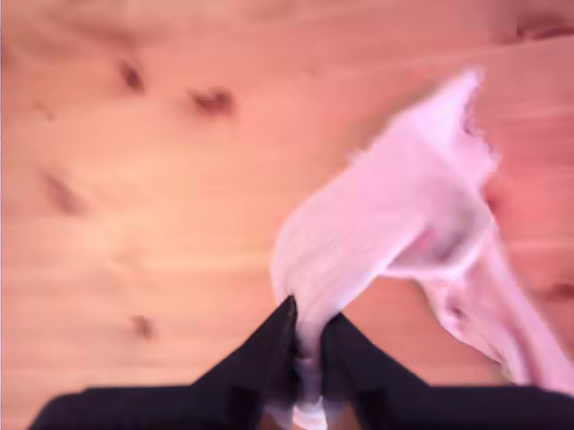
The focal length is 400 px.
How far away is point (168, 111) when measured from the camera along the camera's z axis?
1.137ft

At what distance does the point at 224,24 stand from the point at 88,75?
13.3 centimetres

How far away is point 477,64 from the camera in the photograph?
0.956ft

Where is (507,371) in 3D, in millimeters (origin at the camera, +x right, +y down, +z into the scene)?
(153, 109, 292)

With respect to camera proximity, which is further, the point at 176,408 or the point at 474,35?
the point at 474,35

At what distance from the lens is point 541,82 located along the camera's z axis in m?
0.283

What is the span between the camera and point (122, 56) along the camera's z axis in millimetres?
353

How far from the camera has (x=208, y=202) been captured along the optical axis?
34.4 cm

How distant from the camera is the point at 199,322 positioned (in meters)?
0.353

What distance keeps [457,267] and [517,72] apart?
0.471 feet

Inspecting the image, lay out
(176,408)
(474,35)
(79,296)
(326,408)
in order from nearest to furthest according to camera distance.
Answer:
1. (176,408)
2. (326,408)
3. (474,35)
4. (79,296)

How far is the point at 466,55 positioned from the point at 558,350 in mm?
221

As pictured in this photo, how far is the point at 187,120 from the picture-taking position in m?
0.343

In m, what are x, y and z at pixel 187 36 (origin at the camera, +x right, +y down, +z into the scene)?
(-0.087, -0.153, 0.339)

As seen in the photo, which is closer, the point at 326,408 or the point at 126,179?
the point at 326,408

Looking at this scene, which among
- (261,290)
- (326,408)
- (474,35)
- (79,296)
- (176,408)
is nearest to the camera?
(176,408)

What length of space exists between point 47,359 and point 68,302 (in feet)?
0.210

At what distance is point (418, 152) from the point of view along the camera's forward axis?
254 millimetres

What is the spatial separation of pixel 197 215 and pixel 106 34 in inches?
6.99

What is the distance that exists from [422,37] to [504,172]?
11.5 cm

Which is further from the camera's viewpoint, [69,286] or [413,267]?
[69,286]

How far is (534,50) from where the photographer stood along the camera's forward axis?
283mm

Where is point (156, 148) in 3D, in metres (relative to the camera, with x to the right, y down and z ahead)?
(-0.118, -0.062, 0.351)
